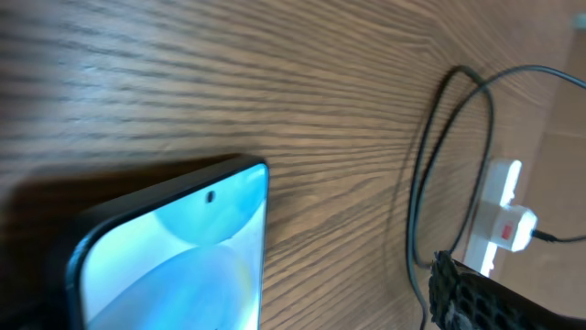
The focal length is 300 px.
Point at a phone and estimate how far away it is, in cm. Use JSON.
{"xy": [159, 255], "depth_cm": 7.8}
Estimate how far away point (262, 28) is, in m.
0.106
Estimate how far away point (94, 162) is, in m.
0.081
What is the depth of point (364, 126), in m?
0.165
